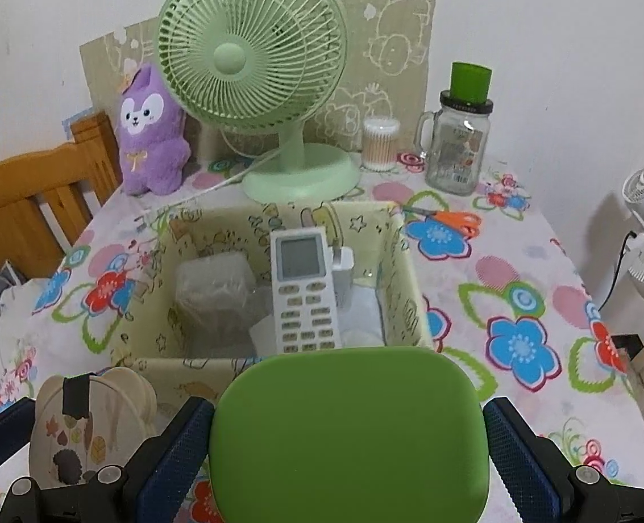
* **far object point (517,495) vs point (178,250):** point (178,250)
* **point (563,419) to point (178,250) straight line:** 36.4 centimetres
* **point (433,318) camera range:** 31.4 centimetres
